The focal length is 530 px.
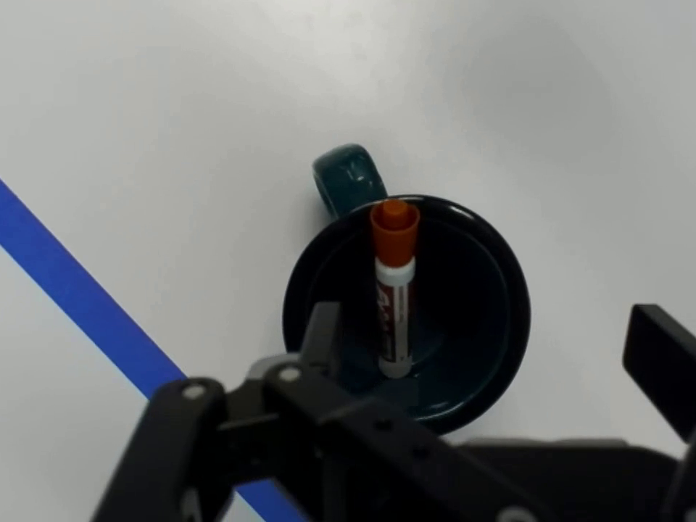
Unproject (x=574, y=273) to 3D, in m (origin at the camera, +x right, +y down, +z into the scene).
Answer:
(0.136, 0.008, 0.311)

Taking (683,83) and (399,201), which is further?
(683,83)

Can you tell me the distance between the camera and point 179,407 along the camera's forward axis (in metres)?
0.10

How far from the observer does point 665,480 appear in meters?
0.08

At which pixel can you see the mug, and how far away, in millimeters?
[473, 290], 249 millimeters

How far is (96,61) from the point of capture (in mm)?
296

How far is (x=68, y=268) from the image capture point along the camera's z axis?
0.30 metres

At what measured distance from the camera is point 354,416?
93 millimetres

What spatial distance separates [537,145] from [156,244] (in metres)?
0.23

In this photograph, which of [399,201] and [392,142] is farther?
[392,142]

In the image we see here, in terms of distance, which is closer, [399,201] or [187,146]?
[399,201]

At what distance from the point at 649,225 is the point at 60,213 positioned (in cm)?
33.8

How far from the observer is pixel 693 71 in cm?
31.0

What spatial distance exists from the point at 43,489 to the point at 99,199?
0.16 metres

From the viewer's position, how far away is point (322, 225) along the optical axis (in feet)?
1.00

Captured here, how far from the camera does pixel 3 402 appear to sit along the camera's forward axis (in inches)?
11.79

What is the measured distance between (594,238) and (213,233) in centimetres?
22.2

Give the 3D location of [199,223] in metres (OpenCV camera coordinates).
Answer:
(-0.082, -0.021, 0.301)

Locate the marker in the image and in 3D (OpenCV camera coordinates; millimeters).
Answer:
[394, 290], at (20, 13, 228)
